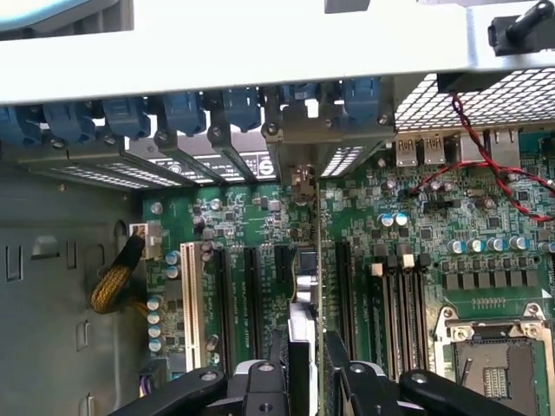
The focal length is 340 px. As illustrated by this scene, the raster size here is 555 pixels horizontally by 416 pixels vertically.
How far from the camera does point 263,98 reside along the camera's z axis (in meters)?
0.123

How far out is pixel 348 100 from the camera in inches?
4.42

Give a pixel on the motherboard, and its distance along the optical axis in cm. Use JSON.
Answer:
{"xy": [415, 235], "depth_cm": 23.0}

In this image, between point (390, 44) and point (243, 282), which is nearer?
point (390, 44)

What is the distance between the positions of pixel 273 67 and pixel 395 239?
0.176 m

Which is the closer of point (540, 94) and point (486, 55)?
point (486, 55)

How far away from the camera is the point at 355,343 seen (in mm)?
229

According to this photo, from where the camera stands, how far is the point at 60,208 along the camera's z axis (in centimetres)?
16.4

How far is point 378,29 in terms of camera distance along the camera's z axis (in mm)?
84

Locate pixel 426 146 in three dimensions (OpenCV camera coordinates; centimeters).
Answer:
(9.5, -4.2, 21.7)

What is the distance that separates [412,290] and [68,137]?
211mm

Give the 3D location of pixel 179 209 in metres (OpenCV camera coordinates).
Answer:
(-0.068, -0.002, 0.237)

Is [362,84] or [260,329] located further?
[260,329]

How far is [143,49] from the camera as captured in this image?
0.086 meters

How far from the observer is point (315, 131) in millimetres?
125

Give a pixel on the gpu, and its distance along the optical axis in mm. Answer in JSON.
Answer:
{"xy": [302, 326], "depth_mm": 150}

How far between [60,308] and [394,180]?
20.1 cm

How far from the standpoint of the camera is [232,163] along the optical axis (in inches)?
6.51

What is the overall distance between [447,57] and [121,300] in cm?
20.4
